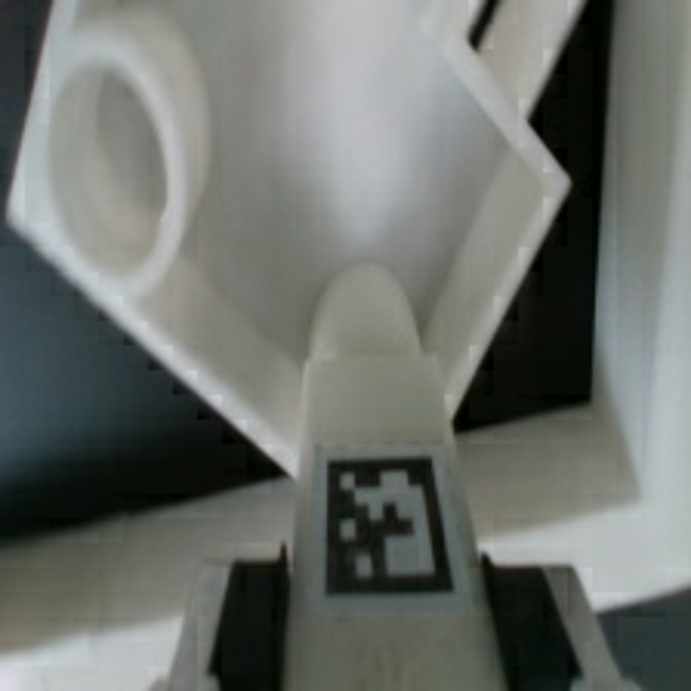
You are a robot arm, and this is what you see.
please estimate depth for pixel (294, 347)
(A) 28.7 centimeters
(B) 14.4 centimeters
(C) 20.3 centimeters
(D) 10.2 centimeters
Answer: B
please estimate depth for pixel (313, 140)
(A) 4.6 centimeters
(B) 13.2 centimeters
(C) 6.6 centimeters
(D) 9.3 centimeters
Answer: B
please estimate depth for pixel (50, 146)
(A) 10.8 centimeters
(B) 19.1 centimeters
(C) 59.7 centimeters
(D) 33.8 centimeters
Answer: A
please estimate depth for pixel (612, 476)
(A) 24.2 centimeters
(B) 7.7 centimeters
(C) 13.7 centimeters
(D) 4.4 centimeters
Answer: C
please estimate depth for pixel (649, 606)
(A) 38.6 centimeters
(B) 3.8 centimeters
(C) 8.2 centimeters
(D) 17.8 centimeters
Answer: D
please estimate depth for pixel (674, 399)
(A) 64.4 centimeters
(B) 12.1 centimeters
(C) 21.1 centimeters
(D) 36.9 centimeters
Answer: B
